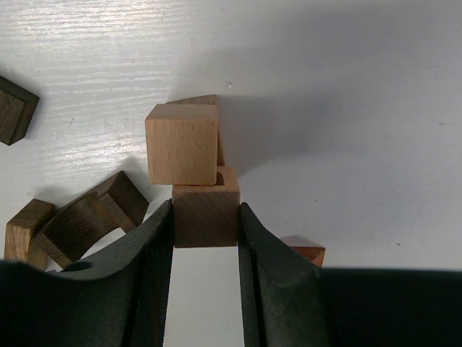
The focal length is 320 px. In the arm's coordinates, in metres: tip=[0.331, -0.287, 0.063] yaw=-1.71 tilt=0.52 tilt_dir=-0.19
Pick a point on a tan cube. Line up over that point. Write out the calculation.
Tan cube: pixel (204, 214)
Going straight down, the gripper lands at: (206, 205)
Offset right in the image ≈ 0.000 m
Offset up in the image ≈ 0.001 m
Image right, in the arm's axes = (cos(yaw), sin(yaw)) = (cos(-1.71), sin(-1.71)) = (-0.139, -0.990)
Image up, in the arm's axes = (-sin(yaw), cos(yaw)) = (0.990, -0.139)
Move = offset right × image right + offset up × image up = 0.000 × (-0.139, -0.990) + 0.001 × (0.990, -0.139) = (0.001, 0.000) m
New position = tip + move = (0.331, -0.287) + (0.001, 0.000) = (0.332, -0.287) m
Distance to move = √(0.001² + 0.000²) = 0.001 m
Lined up already (within 0.02 m)? 0.001 < 0.02, so yes
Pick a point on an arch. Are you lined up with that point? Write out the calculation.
Arch: pixel (84, 218)
Going straight down, the gripper lands at: (206, 205)
Offset right in the image ≈ -0.077 m
Offset up in the image ≈ -0.031 m
Image right, in the arm's axes = (cos(yaw), sin(yaw)) = (cos(-1.71), sin(-1.71)) = (-0.139, -0.990)
Image up, in the arm's axes = (-sin(yaw), cos(yaw)) = (0.990, -0.139)
Move = offset right × image right + offset up × image up = -0.077 × (-0.139, -0.990) + (-0.031) × (0.990, -0.139) = (-0.020, 0.081) m
New position = tip + move = (0.331, -0.287) + (-0.020, 0.081) = (0.311, -0.206) m
Distance to move = √((-0.020)² + 0.081²) = 0.083 m
Lined up (within 0.02 m)? 0.083 ≥ 0.02, so no
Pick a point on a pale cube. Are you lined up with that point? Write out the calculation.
Pale cube: pixel (182, 144)
Going straight down, the gripper lands at: (206, 205)
Offset right in the image ≈ -0.010 m
Offset up in the image ≈ 0.032 m
Image right, in the arm's axes = (cos(yaw), sin(yaw)) = (cos(-1.71), sin(-1.71)) = (-0.139, -0.990)
Image up, in the arm's axes = (-sin(yaw), cos(yaw)) = (0.990, -0.139)
Move = offset right × image right + offset up × image up = -0.010 × (-0.139, -0.990) + 0.032 × (0.990, -0.139) = (0.033, 0.005) m
New position = tip + move = (0.331, -0.287) + (0.033, 0.005) = (0.364, -0.282) m
Distance to move = √(0.033² + 0.005²) = 0.033 m
Lined up (within 0.02 m)? 0.033 ≥ 0.02, so no
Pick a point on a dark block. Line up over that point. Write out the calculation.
Dark block: pixel (0, 105)
Going straight down, the gripper lands at: (206, 205)
Offset right in the image ≈ -0.112 m
Offset up in the image ≈ 0.040 m
Image right, in the arm's axes = (cos(yaw), sin(yaw)) = (cos(-1.71), sin(-1.71)) = (-0.139, -0.990)
Image up, in the arm's axes = (-sin(yaw), cos(yaw)) = (0.990, -0.139)
Move = offset right × image right + offset up × image up = -0.112 × (-0.139, -0.990) + 0.040 × (0.990, -0.139) = (0.055, 0.105) m
New position = tip + move = (0.331, -0.287) + (0.055, 0.105) = (0.386, -0.182) m
Distance to move = √(0.055² + 0.105²) = 0.119 m
Lined up already (within 0.02 m)? 0.119 ≥ 0.02, so no
